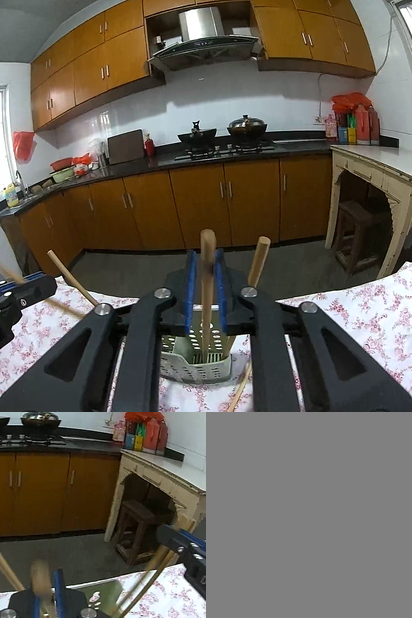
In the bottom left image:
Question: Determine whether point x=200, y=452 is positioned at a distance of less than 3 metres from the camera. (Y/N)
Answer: Y

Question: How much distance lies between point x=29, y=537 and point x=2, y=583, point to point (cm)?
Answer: Estimated: 54.9 centimetres.

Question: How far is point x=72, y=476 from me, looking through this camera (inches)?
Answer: Roughly 56.9 inches.

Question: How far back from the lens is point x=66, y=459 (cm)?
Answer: Its depth is about 135.4 centimetres.

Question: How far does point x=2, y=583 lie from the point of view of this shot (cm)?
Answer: Point x=2, y=583 sits about 107.8 centimetres away.

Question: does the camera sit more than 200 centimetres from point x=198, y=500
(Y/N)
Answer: N

